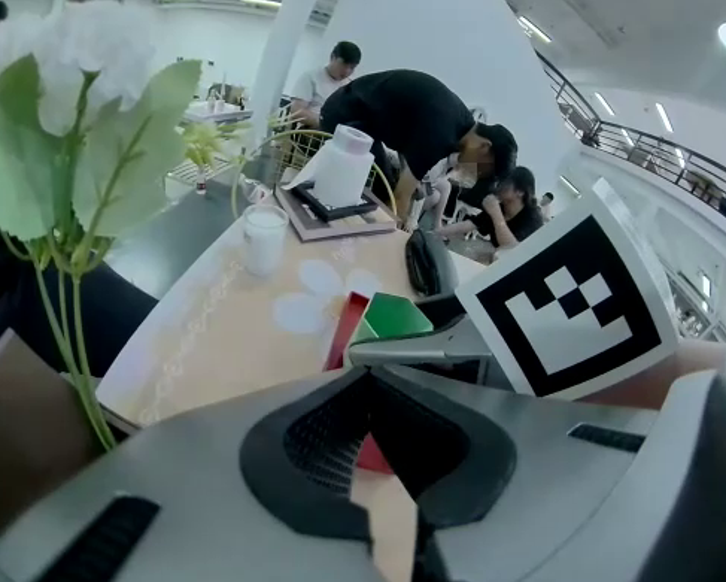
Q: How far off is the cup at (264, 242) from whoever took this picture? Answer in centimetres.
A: That's 24.6 cm.
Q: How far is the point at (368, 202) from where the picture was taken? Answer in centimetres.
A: Approximately 44.7 cm.
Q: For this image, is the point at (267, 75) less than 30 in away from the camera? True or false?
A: false
